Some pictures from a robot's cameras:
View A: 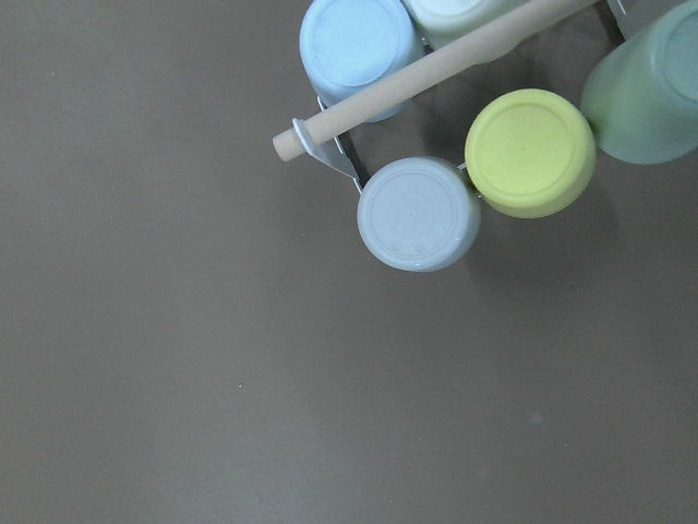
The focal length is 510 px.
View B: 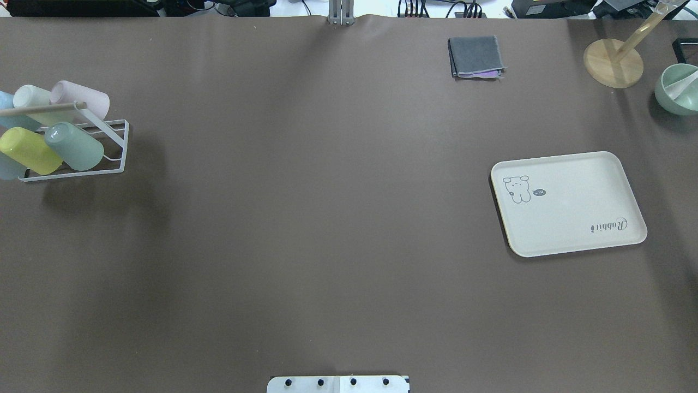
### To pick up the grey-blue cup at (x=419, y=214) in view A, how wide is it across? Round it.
6 cm

